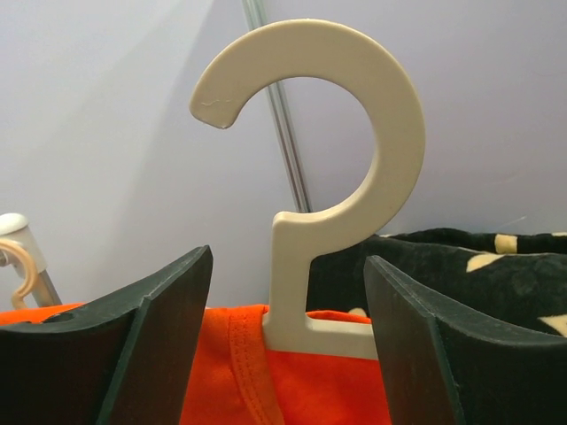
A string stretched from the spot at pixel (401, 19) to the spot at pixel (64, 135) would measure 0.568 meters.
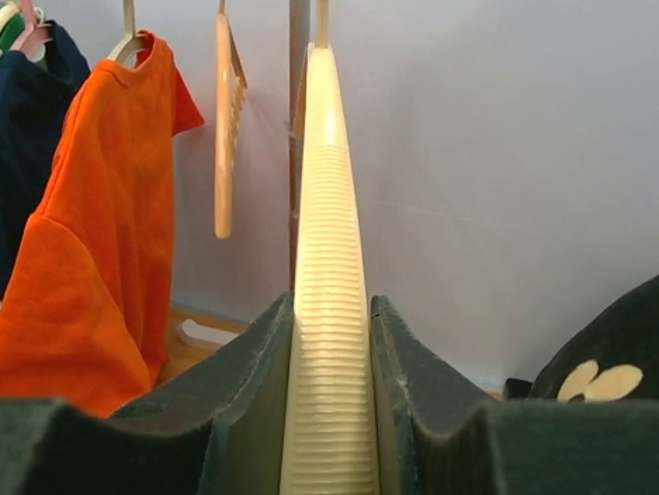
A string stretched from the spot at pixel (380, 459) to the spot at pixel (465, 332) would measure 0.714 meters.
